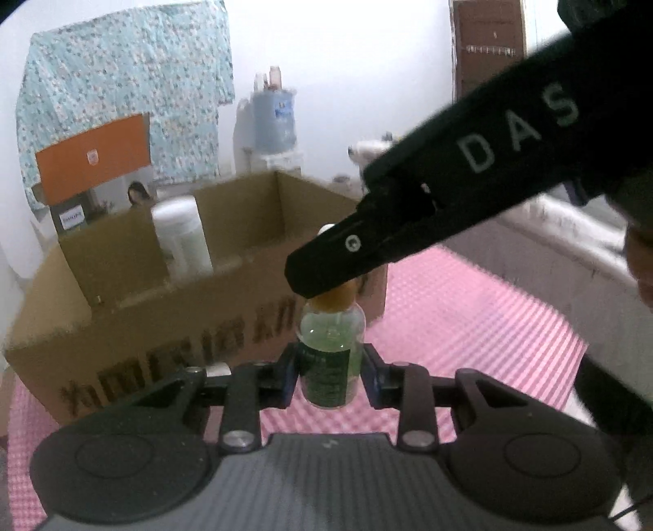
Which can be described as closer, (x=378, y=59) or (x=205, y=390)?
(x=205, y=390)

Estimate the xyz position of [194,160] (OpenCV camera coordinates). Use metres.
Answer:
(-0.825, -0.732, 1.645)

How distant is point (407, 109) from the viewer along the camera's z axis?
2376 millimetres

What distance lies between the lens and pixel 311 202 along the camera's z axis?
0.341 m

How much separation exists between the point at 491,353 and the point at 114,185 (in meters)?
1.228

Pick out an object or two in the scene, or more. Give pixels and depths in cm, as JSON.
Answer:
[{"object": "cardboard box", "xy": [172, 311], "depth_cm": 16.8}, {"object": "pink mat", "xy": [469, 327], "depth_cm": 28.0}]

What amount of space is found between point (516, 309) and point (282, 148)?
1.734 m

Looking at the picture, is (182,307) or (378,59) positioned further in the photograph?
(378,59)

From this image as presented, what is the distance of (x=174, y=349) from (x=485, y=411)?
184 millimetres

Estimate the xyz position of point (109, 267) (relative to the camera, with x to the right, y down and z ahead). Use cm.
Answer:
(-27.7, -1.5, 31.2)

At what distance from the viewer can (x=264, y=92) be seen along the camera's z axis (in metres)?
1.517

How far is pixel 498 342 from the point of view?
259mm

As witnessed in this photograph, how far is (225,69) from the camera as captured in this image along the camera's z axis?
4.809 ft

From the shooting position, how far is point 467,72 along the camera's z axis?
7.769ft

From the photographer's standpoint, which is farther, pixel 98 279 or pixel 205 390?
pixel 98 279

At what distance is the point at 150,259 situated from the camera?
0.344 meters

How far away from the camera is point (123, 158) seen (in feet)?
2.865

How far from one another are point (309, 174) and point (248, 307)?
2103mm
